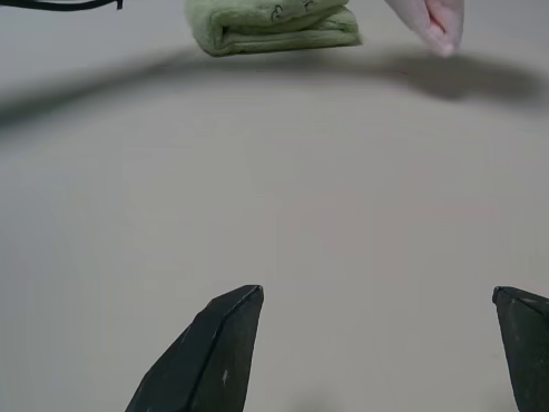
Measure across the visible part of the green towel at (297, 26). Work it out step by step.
Real size: about 17.3 cm
Edge pixels: (190, 26), (356, 26)
Apparent size = 356 - 190 = 166 px
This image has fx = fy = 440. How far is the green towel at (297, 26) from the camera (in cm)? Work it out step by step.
Distance = focal length * real size / apparent size = 440 * 17.3 / 166 = 45.9 cm
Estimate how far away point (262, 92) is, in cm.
36.8
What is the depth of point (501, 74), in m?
0.426
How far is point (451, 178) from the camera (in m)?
0.278
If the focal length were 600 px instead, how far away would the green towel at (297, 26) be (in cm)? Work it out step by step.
Distance = focal length * real size / apparent size = 600 * 17.3 / 166 = 62.5 cm
